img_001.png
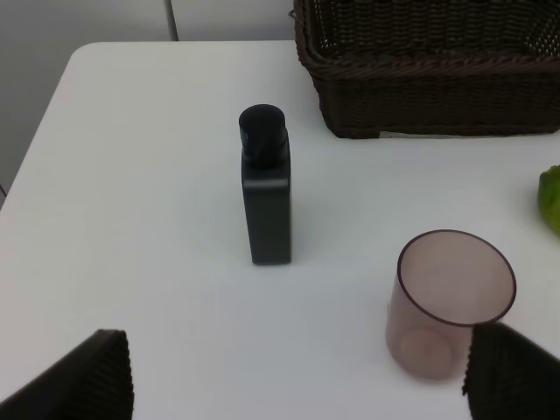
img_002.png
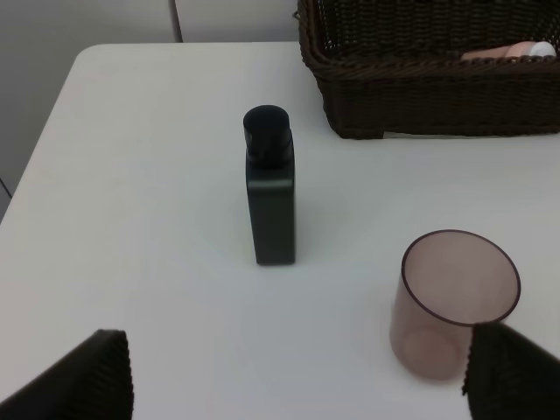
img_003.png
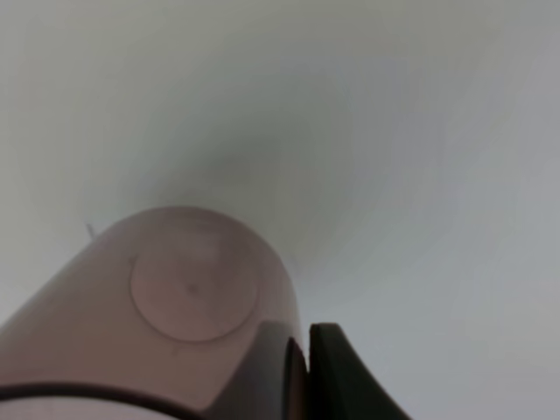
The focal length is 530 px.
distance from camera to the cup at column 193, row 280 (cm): 17.7
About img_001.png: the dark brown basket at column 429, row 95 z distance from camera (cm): 47.5
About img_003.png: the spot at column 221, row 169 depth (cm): 17.7
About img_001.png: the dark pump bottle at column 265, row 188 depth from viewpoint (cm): 35.3
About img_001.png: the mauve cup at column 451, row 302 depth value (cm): 36.4
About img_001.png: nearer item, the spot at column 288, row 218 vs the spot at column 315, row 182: spot at column 288, row 218
